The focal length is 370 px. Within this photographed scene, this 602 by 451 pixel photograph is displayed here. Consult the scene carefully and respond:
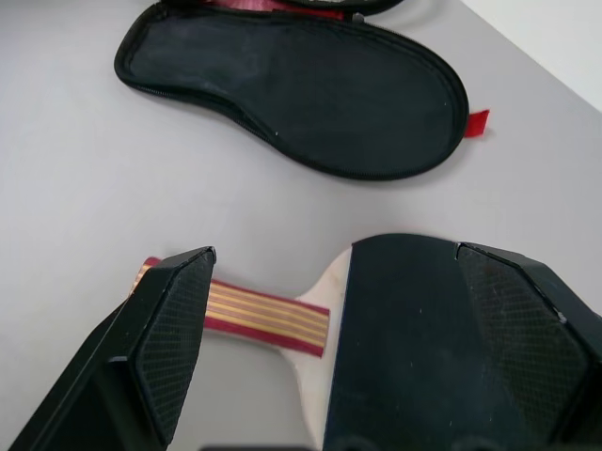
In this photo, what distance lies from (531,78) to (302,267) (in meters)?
0.304

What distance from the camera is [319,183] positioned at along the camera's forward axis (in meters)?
0.233

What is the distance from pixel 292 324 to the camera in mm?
163

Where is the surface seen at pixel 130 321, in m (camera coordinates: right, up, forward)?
(-0.029, -0.017, 0.065)

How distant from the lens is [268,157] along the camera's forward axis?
23.8 centimetres

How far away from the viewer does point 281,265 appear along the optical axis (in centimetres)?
19.7

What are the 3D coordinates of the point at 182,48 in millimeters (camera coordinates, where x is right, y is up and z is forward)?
(-85, 133, 276)

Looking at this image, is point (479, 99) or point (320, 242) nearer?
point (320, 242)

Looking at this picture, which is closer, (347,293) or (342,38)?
(347,293)

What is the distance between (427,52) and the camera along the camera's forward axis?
30.7cm

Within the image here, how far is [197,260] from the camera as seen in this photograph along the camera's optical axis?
0.090 m

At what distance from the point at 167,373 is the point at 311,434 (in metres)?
0.099

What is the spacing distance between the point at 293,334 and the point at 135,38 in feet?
0.807

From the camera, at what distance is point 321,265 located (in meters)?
0.201

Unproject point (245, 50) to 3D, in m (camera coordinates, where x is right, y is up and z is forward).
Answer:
(-0.040, 0.134, 0.283)

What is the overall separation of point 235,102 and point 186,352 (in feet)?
0.663

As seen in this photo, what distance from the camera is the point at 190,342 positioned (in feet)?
0.275

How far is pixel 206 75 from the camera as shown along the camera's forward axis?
0.856ft

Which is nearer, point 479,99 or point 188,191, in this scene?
point 188,191

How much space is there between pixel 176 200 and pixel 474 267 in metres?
0.165

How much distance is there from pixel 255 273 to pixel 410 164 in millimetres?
132
